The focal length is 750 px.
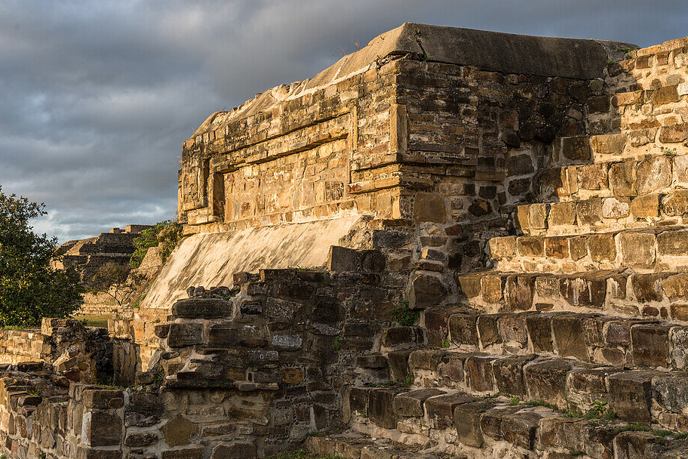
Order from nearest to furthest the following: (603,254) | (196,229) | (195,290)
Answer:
(603,254) → (195,290) → (196,229)

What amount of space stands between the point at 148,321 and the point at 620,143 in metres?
5.98

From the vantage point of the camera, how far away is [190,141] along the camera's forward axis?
10.3 meters

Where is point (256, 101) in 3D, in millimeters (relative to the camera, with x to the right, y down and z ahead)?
(-1111, -1628, 9485)

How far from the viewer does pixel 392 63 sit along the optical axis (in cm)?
678

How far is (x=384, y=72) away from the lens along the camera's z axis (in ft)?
22.4

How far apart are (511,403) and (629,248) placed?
1367 mm

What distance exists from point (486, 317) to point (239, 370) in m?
2.06

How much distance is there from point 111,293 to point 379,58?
72.1 feet

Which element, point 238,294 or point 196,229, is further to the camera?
point 196,229

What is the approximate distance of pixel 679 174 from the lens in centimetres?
576

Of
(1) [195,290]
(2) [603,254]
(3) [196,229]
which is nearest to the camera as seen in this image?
(2) [603,254]

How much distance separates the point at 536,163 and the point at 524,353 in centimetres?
238

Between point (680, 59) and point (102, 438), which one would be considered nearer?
point (102, 438)

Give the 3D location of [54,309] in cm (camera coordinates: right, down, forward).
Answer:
(-658, 183, 1669)

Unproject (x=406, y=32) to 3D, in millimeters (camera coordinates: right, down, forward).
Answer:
(571, -1809, 6920)

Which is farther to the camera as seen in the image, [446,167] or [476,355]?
[446,167]

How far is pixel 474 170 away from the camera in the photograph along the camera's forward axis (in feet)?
22.8

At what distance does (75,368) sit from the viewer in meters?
10.1

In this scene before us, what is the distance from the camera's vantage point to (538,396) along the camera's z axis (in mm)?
5035

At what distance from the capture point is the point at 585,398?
4.68 metres

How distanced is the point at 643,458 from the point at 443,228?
320cm

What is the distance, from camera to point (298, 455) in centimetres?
608
